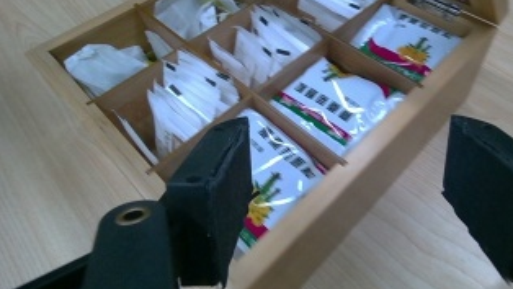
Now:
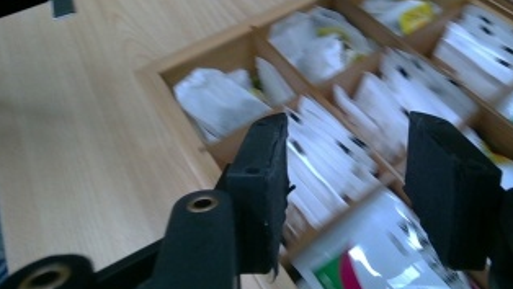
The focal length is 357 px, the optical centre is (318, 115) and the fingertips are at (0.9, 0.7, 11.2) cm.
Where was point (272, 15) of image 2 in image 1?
out of view
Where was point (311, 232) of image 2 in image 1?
[183, 146]
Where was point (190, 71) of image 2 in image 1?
[80, 47]
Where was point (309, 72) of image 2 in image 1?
[190, 35]
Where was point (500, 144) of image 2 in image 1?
[348, 65]
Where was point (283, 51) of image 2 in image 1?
[170, 24]
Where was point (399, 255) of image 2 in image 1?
[257, 153]
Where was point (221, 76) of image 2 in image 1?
[112, 50]
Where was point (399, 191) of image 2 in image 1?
[258, 108]
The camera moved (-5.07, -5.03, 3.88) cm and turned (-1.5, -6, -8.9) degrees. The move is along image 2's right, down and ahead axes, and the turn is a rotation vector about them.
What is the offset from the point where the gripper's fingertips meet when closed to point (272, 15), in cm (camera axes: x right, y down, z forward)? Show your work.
In image 1: out of view, so can't triangulate
Depth ~ 24.7 cm
Right of the camera = (x - centre x) * depth / focal length = (272 - 318) * 24.7 / 357 = -3.2 cm
Down from the camera = (y - centre y) * depth / focal length = (15 - 115) * 24.7 / 357 = -6.9 cm
Offset = (right, down, depth) - fingertips = (-3.2, -6.9, 24.7) - (0.9, 0.7, 11.2) = (-4.1, -7.6, 13.5) cm
If I closed now, would that point be between the fingertips? no
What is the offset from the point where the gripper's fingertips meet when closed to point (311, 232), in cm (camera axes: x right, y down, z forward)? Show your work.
In image 1: (183, 146)
Lens distortion: small
Corrected for the turn = (183, 146) rotated by (1.5, 6, 8.9) degrees = (222, 118)
Shift in y = 118 - 232 = -114 px
Pixels from centre = 118 - 115 = 3 px
Depth = (focal length * move down - pixels from centre * move ahead) / shift = (357 * (-5.03) - 3 * 3.88) / (-114) = (-1795.71 - 11.64) / (-114) = -1807.35 / (-114) = 15.9 cm
Right of the camera = (x - centre x) * depth / focal length = (311 - 318) * 15.9 / 357 = -0.3 cm
Down from the camera = (y - centre y) * depth / focal length = (232 - 115) * 15.9 / 357 = 5.2 cm
Offset = (right, down, depth) - fingertips = (-0.3, 5.2, 15.9) - (0.9, 0.7, 11.2) = (-1.2, 4.5, 4.7) cm
If I closed now, would that point be between the fingertips? no
